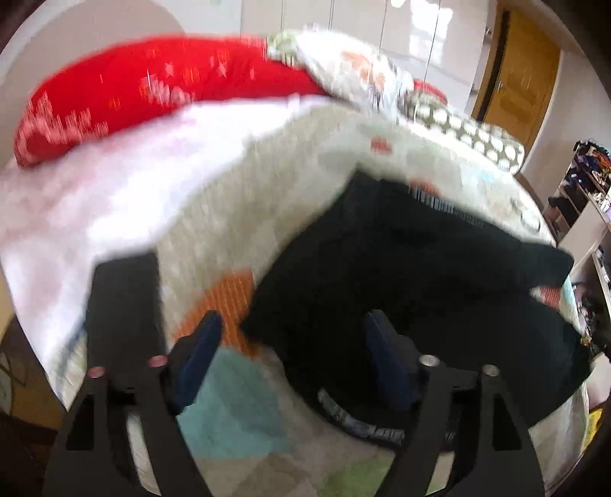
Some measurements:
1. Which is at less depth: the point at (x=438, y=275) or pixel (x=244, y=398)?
pixel (x=244, y=398)
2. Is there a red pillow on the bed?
Yes, there is a red pillow on the bed.
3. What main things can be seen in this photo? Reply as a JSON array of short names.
["bed", "patterned bedspread", "black garment", "red pillow", "white patterned pillow", "wooden door", "white cabinets", "shelves", "gripper fingers"]
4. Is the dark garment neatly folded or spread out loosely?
The dark garment is spread out loosely.
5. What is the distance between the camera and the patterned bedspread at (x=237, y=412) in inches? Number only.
5.1
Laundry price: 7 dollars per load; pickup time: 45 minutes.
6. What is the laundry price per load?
The laundry price is 7 dollars per load.
